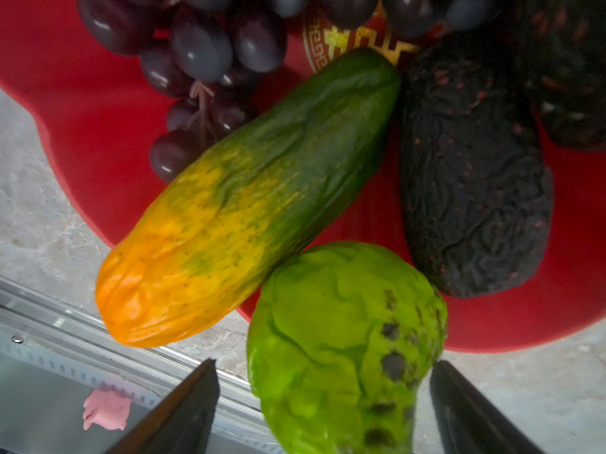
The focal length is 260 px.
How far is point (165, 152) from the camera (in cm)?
9.2
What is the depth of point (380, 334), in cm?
6.6
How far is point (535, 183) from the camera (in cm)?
7.3
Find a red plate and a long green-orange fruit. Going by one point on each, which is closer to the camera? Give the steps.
Red plate: at (99, 153), depth ≈ 9.9 cm
Long green-orange fruit: at (254, 200), depth ≈ 7.3 cm
Comparison: 7.3 < 9.9
Closer: long green-orange fruit
